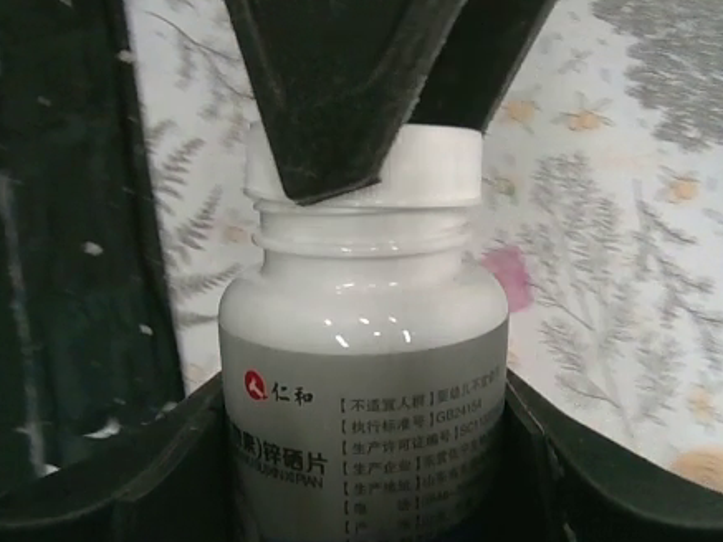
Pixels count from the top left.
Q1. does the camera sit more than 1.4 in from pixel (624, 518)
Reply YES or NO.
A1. YES

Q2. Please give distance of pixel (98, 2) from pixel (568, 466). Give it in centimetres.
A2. The distance is about 37.9 cm.

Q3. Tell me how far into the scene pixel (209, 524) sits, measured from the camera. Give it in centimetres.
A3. Somewhere near 10.5 cm.

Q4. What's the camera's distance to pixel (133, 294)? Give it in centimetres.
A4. 33.6 cm.

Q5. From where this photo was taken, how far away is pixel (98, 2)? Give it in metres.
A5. 0.370 m or so.

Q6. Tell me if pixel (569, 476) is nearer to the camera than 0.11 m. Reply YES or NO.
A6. YES

